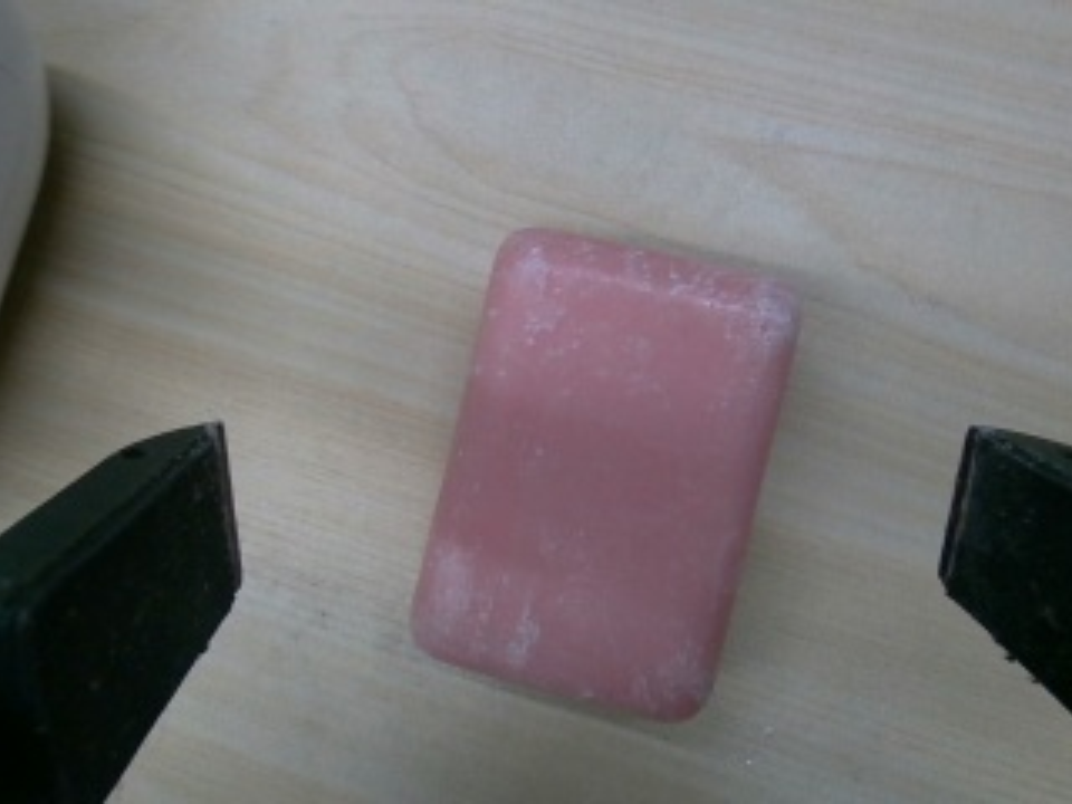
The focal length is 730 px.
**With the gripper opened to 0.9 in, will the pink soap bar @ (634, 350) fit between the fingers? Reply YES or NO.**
NO

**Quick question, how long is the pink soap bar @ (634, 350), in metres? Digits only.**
0.075

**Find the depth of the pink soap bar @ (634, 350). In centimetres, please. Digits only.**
12.0

